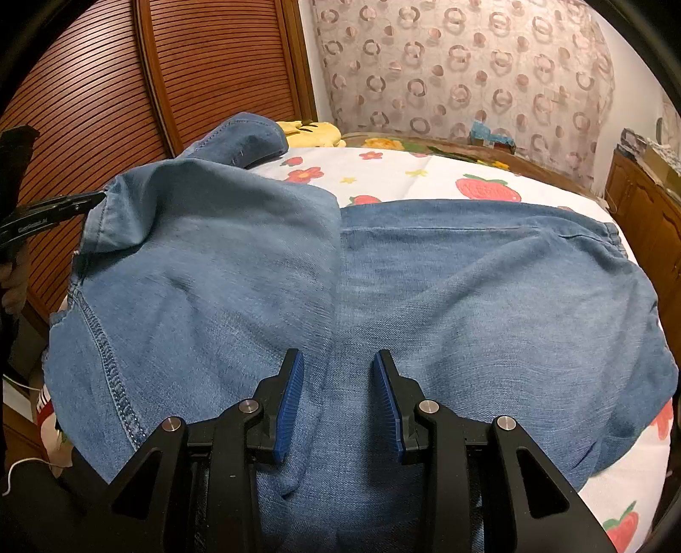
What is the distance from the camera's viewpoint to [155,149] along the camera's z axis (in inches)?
23.79

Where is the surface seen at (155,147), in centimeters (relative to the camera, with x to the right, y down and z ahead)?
(-52.9, -38.8, 60.2)

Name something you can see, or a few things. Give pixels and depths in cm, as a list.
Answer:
- blue denim pants (468,289): 15.0 cm
- bed (426,178): 29.9 cm

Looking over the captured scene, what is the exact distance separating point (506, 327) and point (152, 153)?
0.878m

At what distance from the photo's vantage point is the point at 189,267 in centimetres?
17.4

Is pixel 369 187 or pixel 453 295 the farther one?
pixel 369 187

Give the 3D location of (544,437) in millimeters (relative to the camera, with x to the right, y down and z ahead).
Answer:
(88, 66, 78)

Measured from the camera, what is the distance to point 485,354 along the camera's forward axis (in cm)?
11.4

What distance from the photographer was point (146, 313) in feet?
0.471

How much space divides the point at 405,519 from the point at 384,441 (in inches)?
1.38

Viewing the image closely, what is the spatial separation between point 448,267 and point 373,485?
5.23 inches

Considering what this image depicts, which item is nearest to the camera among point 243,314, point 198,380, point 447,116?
point 198,380

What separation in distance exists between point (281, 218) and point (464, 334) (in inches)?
5.86

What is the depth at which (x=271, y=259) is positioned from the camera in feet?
0.569

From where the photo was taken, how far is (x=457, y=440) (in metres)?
0.063

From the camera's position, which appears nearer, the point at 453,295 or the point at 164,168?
the point at 453,295

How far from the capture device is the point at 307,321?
0.139m

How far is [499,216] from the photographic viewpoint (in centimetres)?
21.3
